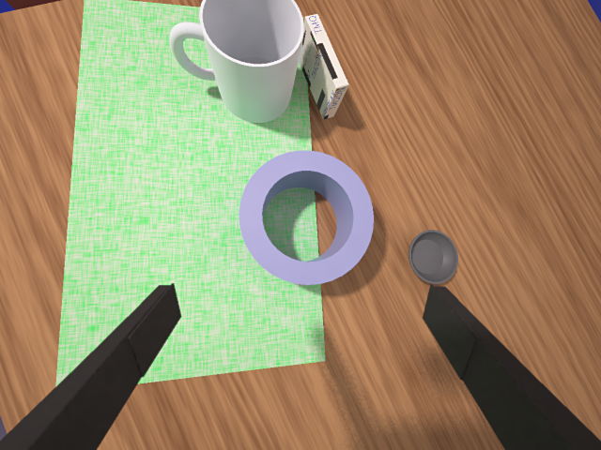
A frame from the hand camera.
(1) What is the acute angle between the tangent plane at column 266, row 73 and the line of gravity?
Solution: 0 deg
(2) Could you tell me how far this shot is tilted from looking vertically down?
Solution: 12 deg
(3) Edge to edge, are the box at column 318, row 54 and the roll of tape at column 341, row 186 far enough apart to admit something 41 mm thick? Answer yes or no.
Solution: yes
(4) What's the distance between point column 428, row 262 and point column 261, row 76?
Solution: 238 mm
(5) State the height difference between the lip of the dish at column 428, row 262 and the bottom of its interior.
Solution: 10 mm
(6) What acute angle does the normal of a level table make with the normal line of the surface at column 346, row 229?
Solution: 89 deg
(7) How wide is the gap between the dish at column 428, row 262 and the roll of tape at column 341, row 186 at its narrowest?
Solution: 57 mm
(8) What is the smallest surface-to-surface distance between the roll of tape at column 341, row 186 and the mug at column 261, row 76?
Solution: 56 mm
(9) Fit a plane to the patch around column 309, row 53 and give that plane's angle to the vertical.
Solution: 0 deg
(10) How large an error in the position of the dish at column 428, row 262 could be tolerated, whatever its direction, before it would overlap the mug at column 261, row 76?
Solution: 189 mm
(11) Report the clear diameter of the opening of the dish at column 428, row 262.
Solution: 51 mm
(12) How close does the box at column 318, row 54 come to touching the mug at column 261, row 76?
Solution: 18 mm
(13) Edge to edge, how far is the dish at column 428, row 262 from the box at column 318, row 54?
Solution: 155 mm
